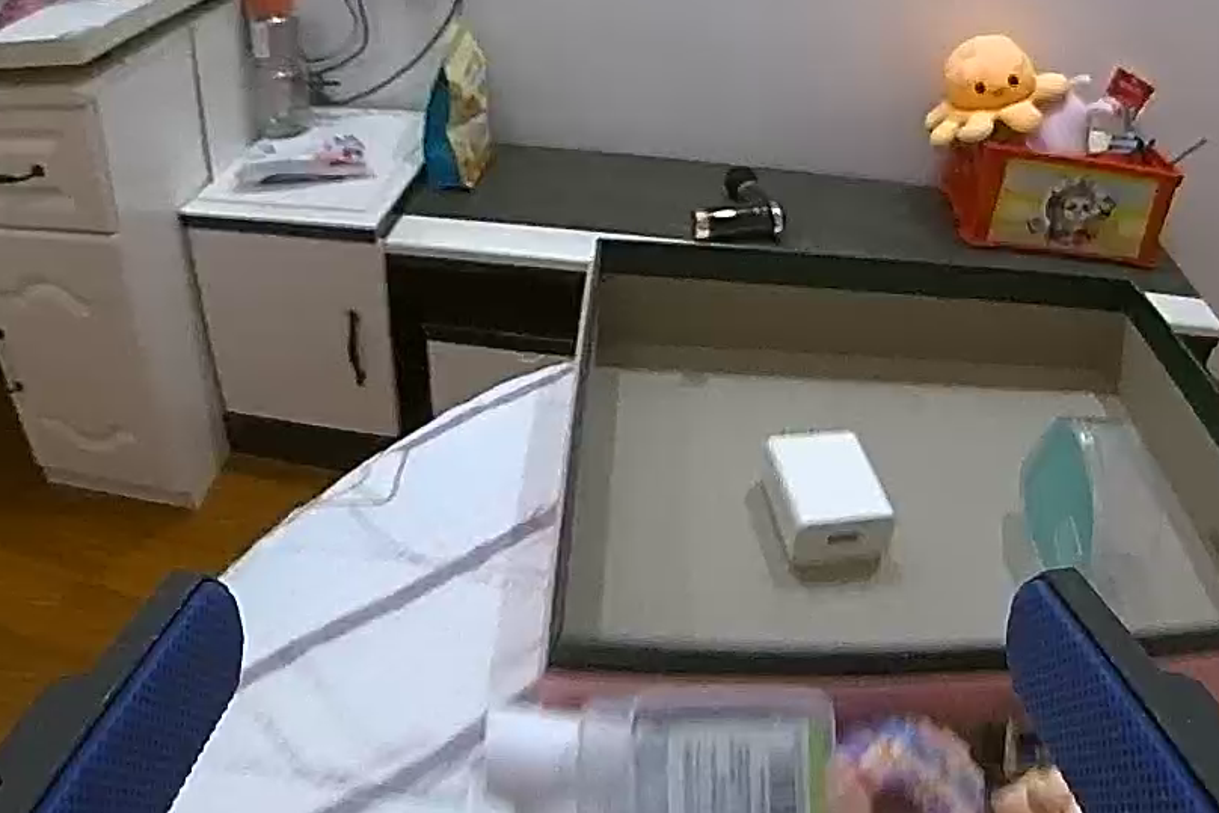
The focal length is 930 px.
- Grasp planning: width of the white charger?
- 4.5 cm
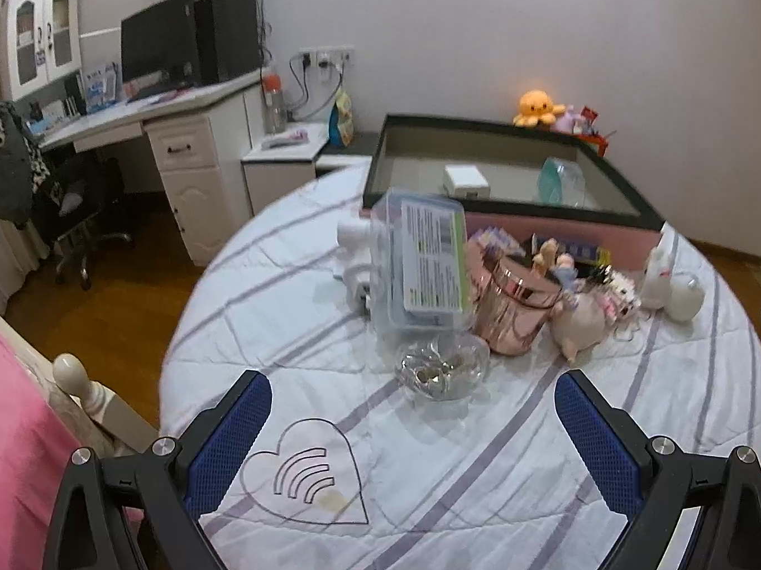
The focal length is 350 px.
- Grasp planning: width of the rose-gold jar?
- 4.4 cm
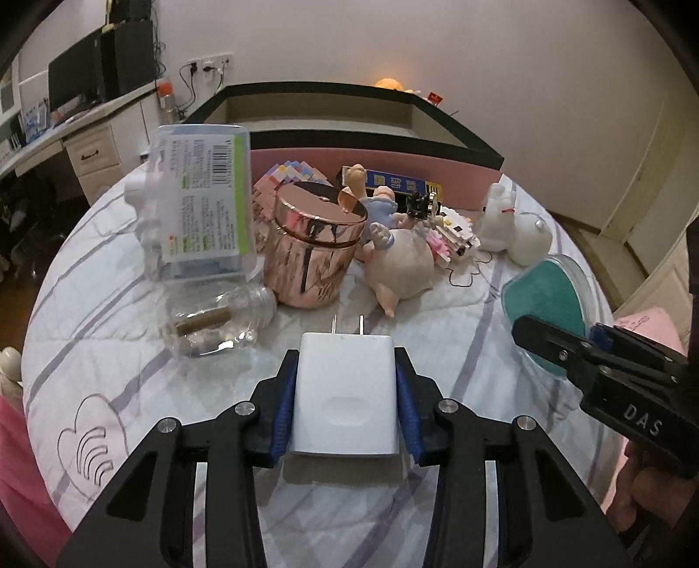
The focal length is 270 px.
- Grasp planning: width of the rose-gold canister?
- 4.2 cm
